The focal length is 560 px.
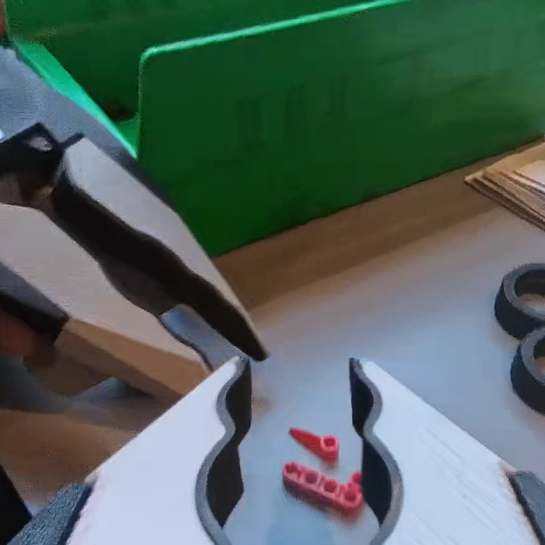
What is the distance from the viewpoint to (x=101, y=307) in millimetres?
183

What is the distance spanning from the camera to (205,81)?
25.0 cm

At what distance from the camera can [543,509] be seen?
80mm

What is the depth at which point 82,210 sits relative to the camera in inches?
8.36

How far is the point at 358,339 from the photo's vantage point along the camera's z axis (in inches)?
10.18

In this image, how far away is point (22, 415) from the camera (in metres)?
0.230

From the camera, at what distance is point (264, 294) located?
286 mm

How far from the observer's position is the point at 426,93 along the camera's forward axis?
0.319m

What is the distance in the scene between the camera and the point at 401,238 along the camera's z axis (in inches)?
12.59
